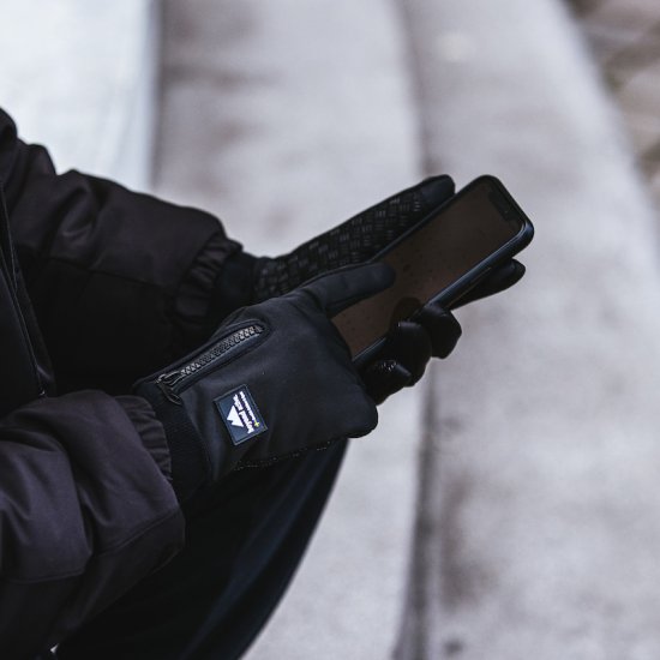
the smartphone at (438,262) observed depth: 88.6 centimeters
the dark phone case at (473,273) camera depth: 86.5 centimeters
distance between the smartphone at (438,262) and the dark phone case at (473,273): 3.0 centimeters
